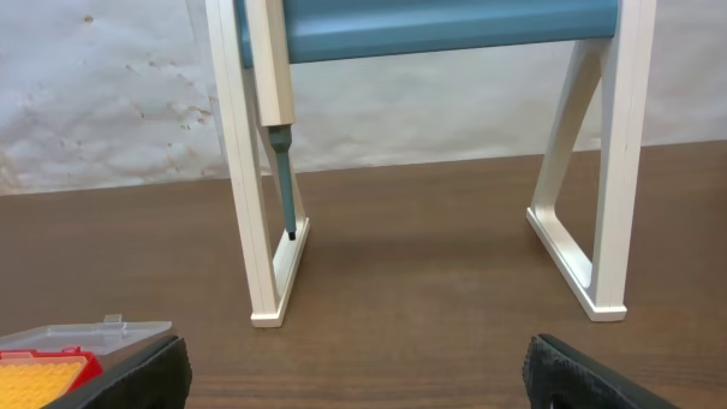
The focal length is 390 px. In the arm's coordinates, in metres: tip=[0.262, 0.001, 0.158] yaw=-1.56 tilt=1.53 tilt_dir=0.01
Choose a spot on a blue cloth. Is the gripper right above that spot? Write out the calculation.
Blue cloth: at (338, 29)
Spot straight below the gripper: below the picture
Offset right in the picture ≈ -0.012 m
Offset up in the picture ≈ 0.236 m
Picture right, in the arm's axes = (cos(yaw), sin(yaw)) = (cos(-1.56), sin(-1.56)) = (0.011, -1.000)
Picture up, in the arm's axes = (-sin(yaw), cos(yaw)) = (1.000, 0.011)
Move = offset right · picture right + offset up · picture up = -0.012 · (0.011, -1.000) + 0.236 · (1.000, 0.011) = (0.236, 0.015) m
New position = tip + move = (0.262, 0.001) + (0.236, 0.015) = (0.498, 0.016) m
Length of the move = √(0.236² + 0.015²) = 0.236 m
Lined up (within 0.02 m)? 0.236 ≥ 0.02, so no
